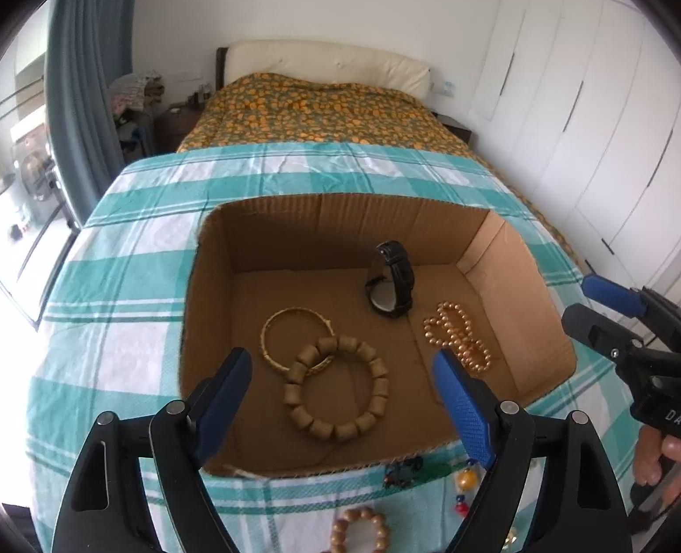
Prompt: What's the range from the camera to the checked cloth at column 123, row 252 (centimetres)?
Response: approx. 26.9 centimetres

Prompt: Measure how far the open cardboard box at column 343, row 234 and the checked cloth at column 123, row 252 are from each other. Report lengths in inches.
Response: approx. 11.2 inches

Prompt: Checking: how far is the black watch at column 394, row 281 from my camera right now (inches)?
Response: approx. 9.3 inches

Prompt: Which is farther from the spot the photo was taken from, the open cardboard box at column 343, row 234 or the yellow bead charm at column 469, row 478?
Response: the open cardboard box

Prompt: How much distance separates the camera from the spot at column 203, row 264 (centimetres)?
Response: approx. 17.8 centimetres

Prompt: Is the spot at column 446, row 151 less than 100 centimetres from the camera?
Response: no

